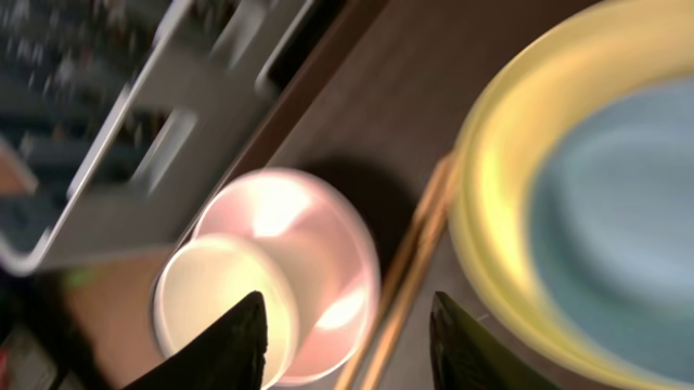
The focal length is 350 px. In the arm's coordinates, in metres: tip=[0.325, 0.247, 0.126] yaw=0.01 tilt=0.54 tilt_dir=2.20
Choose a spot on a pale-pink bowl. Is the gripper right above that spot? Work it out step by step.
Pale-pink bowl: at (324, 249)
Spot straight below the gripper: (413, 250)
Offset right in the picture: about -0.041 m
Offset up in the picture: about 0.005 m
Picture right, in the arm's axes = (cos(yaw), sin(yaw)) = (cos(0.01), sin(0.01)) = (1.000, 0.010)
Picture up, in the arm's axes = (-sin(yaw), cos(yaw)) = (-0.010, 1.000)
Move = offset right * picture right + offset up * picture up = -0.041 * (1.000, 0.010) + 0.005 * (-0.010, 1.000) = (-0.041, 0.005) m
Goal = tip + move = (0.325, 0.247) + (-0.041, 0.005) = (0.284, 0.252) m
Distance to move = sqrt((-0.041)^2 + 0.005^2) = 0.041 m
Lined up (within 0.02 m)? 0.041 >= 0.02, so no
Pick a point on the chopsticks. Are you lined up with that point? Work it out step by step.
Chopsticks: at (418, 249)
Spot straight below the gripper: (413, 250)
Offset right in the picture: about 0.003 m
Offset up in the picture: about 0.001 m
Picture right, in the arm's axes = (cos(yaw), sin(yaw)) = (cos(0.01), sin(0.01)) = (1.000, 0.010)
Picture up, in the arm's axes = (-sin(yaw), cos(yaw)) = (-0.010, 1.000)
Move = offset right * picture right + offset up * picture up = 0.003 * (1.000, 0.010) + 0.001 * (-0.010, 1.000) = (0.003, 0.001) m
Goal = tip + move = (0.325, 0.247) + (0.003, 0.001) = (0.328, 0.248) m
Distance to move = sqrt(0.003^2 + 0.001^2) = 0.003 m
Lined up (within 0.02 m)? 0.003 < 0.02, so yes
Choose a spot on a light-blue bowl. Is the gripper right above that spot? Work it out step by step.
Light-blue bowl: at (618, 206)
Spot straight below the gripper: (413, 250)
Offset right in the picture: about 0.108 m
Offset up in the picture: about 0.029 m
Picture right, in the arm's axes = (cos(yaw), sin(yaw)) = (cos(0.01), sin(0.01)) = (1.000, 0.010)
Picture up, in the arm's axes = (-sin(yaw), cos(yaw)) = (-0.010, 1.000)
Move = offset right * picture right + offset up * picture up = 0.108 * (1.000, 0.010) + 0.029 * (-0.010, 1.000) = (0.108, 0.030) m
Goal = tip + move = (0.325, 0.247) + (0.108, 0.030) = (0.433, 0.277) m
Distance to move = sqrt(0.108^2 + 0.030^2) = 0.112 m
Lined up (within 0.02 m)? 0.112 >= 0.02, so no
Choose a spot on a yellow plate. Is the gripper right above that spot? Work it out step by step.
Yellow plate: at (489, 217)
Spot straight below the gripper: (413, 250)
Offset right in the picture: about 0.044 m
Offset up in the picture: about 0.023 m
Picture right, in the arm's axes = (cos(yaw), sin(yaw)) = (cos(0.01), sin(0.01)) = (1.000, 0.010)
Picture up, in the arm's axes = (-sin(yaw), cos(yaw)) = (-0.010, 1.000)
Move = offset right * picture right + offset up * picture up = 0.044 * (1.000, 0.010) + 0.023 * (-0.010, 1.000) = (0.044, 0.023) m
Goal = tip + move = (0.325, 0.247) + (0.044, 0.023) = (0.369, 0.270) m
Distance to move = sqrt(0.044^2 + 0.023^2) = 0.050 m
Lined up (within 0.02 m)? 0.050 >= 0.02, so no
